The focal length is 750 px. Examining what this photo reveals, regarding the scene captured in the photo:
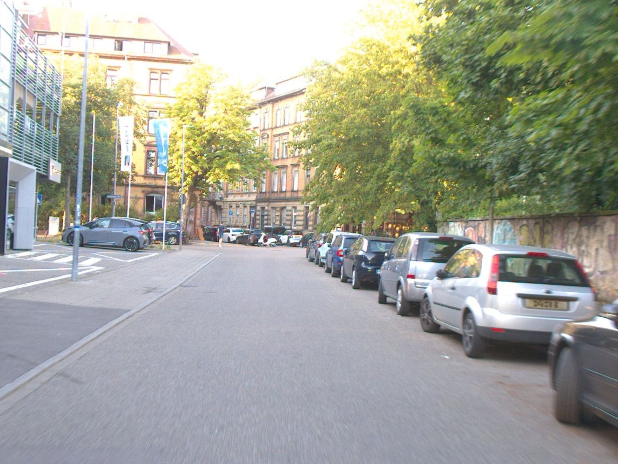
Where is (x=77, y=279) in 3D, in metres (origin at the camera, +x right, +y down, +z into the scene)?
(-5.81, 1.14, 18.61)

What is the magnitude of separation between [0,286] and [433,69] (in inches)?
430

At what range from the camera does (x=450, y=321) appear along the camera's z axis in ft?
36.9

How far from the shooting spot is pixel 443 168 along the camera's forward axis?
20851 mm

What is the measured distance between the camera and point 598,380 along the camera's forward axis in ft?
20.4

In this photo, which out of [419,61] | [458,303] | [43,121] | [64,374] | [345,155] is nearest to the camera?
[64,374]

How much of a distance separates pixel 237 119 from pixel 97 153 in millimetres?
14014

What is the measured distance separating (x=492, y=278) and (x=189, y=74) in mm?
52467

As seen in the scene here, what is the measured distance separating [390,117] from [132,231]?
14.3 meters

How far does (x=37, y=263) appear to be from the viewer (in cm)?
2285

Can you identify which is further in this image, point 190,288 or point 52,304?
point 190,288

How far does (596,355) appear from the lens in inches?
237

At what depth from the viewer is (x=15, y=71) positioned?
2935 cm

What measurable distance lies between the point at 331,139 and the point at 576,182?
1899 cm

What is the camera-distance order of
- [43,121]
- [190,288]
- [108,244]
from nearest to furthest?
[190,288] → [108,244] → [43,121]

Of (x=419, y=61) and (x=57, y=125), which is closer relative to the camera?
(x=419, y=61)

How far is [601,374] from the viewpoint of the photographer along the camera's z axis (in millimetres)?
6070

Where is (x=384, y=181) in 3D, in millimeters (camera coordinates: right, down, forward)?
(3482, -2223, 34775)

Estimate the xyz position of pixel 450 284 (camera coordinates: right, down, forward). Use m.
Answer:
(2.10, 0.75, 11.32)

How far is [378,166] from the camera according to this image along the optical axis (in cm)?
3233

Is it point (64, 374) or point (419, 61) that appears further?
point (419, 61)

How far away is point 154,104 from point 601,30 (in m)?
62.4

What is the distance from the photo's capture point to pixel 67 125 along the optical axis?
41071 mm
